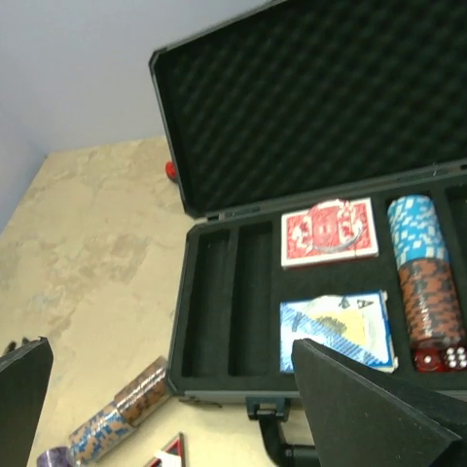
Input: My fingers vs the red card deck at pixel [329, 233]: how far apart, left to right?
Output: Right by 15.5 cm
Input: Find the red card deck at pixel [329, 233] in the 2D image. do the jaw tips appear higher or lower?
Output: Lower
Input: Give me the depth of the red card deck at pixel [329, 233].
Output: Roughly 41.6 cm
